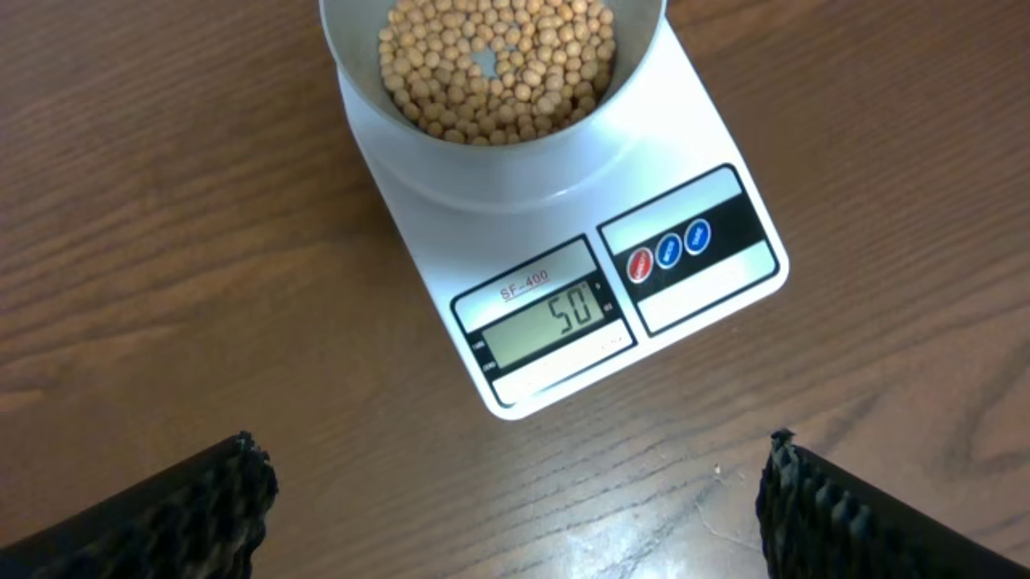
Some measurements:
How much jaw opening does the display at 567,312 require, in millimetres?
Around 19 mm
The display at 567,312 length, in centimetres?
Around 5 cm
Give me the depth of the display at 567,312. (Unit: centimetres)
Around 23 cm
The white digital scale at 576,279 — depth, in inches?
Around 9 in
